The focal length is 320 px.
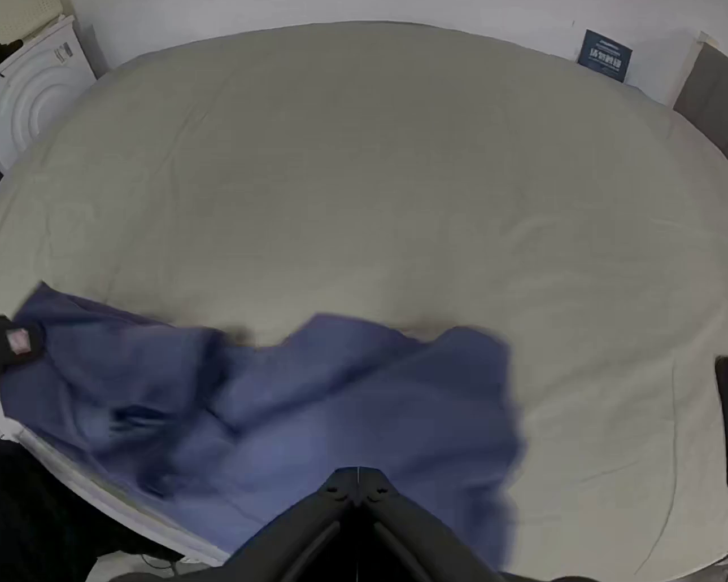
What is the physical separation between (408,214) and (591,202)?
0.227 meters

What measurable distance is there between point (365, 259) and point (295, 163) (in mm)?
156

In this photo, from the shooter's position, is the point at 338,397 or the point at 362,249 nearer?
the point at 338,397

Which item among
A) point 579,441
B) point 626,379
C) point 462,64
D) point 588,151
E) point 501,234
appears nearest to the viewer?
point 579,441

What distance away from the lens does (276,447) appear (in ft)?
0.634

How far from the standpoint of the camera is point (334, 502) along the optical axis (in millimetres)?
74

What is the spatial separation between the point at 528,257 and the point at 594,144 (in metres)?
0.306

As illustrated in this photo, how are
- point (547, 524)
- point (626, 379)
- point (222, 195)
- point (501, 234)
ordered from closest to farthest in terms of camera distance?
point (547, 524), point (626, 379), point (501, 234), point (222, 195)

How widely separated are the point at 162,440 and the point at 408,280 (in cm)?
23.4

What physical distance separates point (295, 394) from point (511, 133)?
1.357 ft

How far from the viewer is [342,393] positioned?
0.210 meters

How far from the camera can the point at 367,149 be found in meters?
0.348

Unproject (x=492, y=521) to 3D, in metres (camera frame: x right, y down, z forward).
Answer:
(0.087, 0.150, 0.163)

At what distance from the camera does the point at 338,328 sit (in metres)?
0.228

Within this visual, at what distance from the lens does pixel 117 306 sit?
0.252 meters

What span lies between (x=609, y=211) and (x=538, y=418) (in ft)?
0.896

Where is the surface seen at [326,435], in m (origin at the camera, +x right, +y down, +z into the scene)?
(-0.025, 0.094, 0.194)

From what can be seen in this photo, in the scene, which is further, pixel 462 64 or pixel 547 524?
pixel 462 64

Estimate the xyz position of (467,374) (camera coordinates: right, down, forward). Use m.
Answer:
(0.073, 0.058, 0.212)

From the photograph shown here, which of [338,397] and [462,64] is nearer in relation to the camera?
[338,397]

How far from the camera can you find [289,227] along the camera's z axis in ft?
0.947

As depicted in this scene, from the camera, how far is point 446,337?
226mm

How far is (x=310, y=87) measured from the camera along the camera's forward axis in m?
0.447
